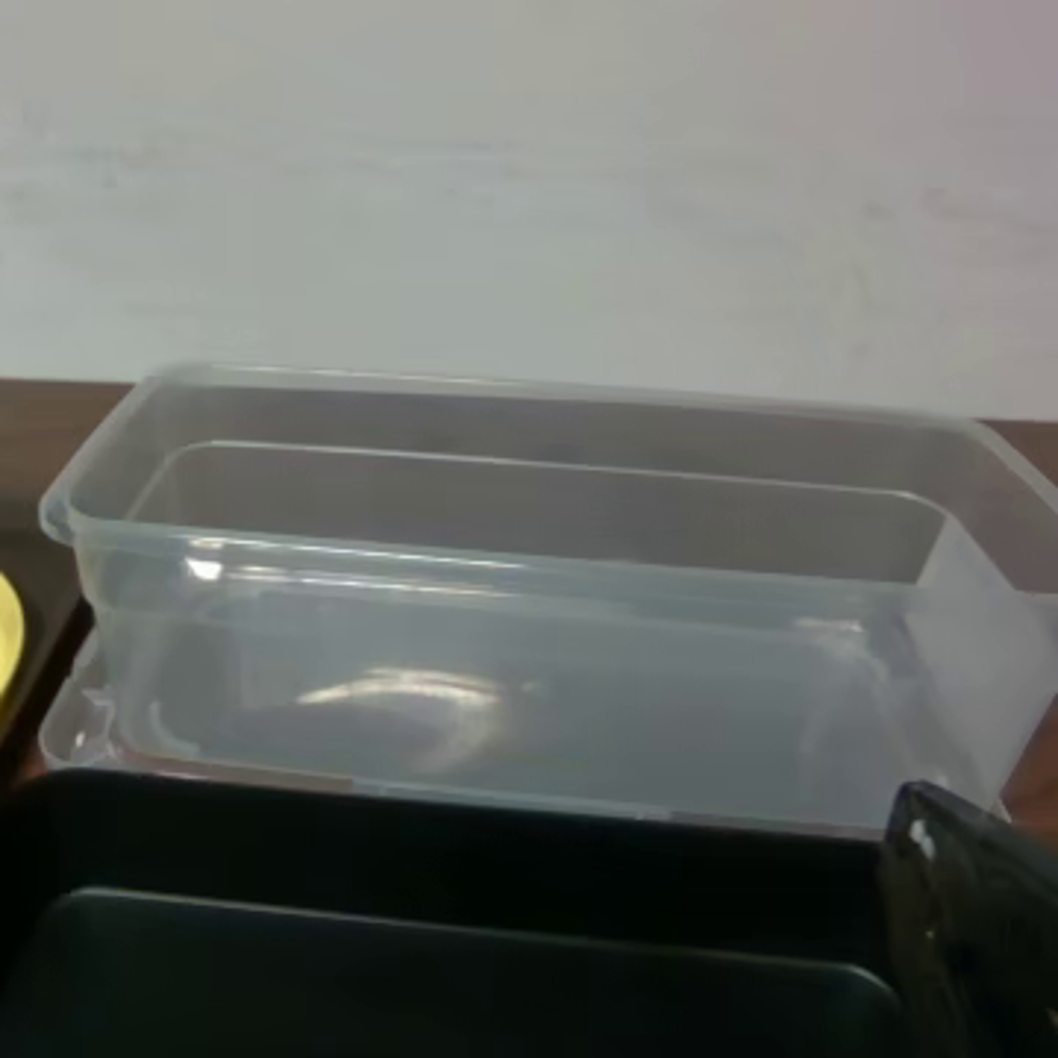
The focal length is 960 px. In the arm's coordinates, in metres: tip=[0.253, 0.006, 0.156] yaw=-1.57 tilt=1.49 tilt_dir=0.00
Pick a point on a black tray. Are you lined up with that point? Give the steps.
Black tray: pixel (459, 941)
Spot straight below the gripper: below the picture
Offset right in the picture ≈ 0.020 m
Offset up in the picture ≈ 0.114 m
Picture right, in the arm's axes = (cos(yaw), sin(yaw)) = (cos(-1.57), sin(-1.57)) = (0.001, -1.000)
Picture up, in the arm's axes = (-sin(yaw), cos(yaw)) = (1.000, 0.001)
Move = offset right × picture right + offset up × picture up = 0.020 × (0.001, -1.000) + 0.114 × (1.000, 0.001) = (0.114, -0.020) m
Target = tip + move = (0.253, 0.006) + (0.114, -0.020) = (0.367, -0.014) m
Distance to move = √(0.114² + (-0.020)²) = 0.116 m
Lined up (within 0.02 m)? 0.116 ≥ 0.02, so no
